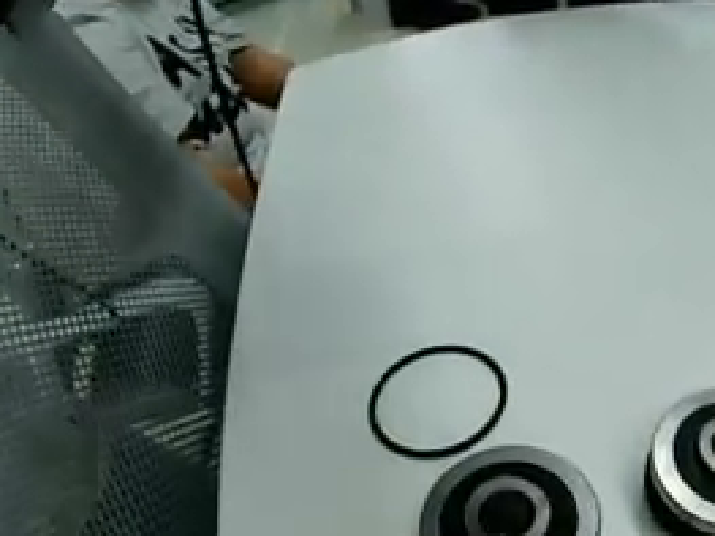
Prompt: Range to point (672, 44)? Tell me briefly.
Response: The camera sees point (672, 44) at a depth of 385 millimetres.

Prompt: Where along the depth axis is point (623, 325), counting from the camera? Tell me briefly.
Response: Looking through the camera, point (623, 325) is about 173 millimetres away.

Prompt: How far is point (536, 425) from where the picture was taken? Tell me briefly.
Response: The z-distance from the camera to point (536, 425) is 154 millimetres.

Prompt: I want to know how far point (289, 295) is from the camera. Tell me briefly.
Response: Point (289, 295) appears at a camera distance of 238 millimetres.

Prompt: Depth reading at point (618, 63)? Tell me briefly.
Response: Seen from the camera, point (618, 63) lies at a depth of 365 millimetres.

